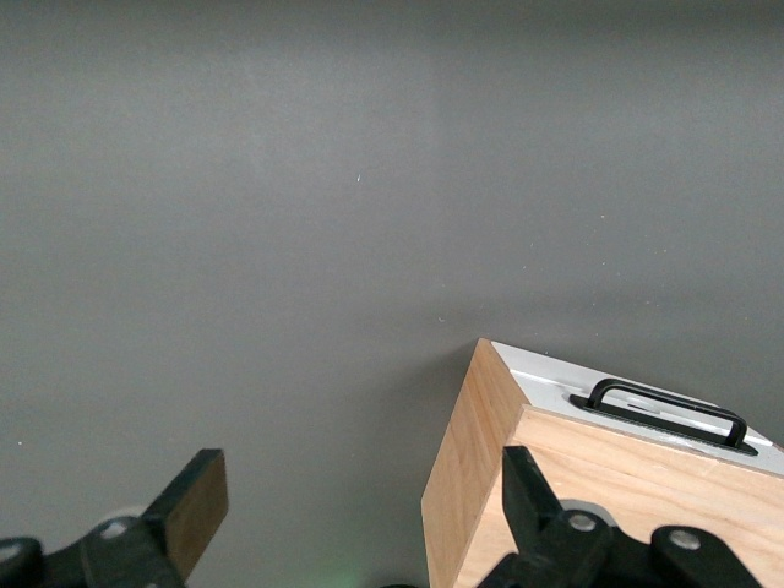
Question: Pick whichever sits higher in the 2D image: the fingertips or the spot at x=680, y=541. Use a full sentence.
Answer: In the 2D image, the fingertips appear higher than the spot at x=680, y=541.

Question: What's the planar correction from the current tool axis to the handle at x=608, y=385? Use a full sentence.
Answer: The sideways and vertical offset from the gripper's axis to the handle at x=608, y=385 is 0.218 m to the right and 0.048 m down.

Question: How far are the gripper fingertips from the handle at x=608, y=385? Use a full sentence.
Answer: The handle at x=608, y=385 sits 0.370 m from the gripper's fingertips.

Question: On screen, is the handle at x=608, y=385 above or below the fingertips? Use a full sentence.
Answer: In the 2D image, the handle at x=608, y=385 is above the fingertips.

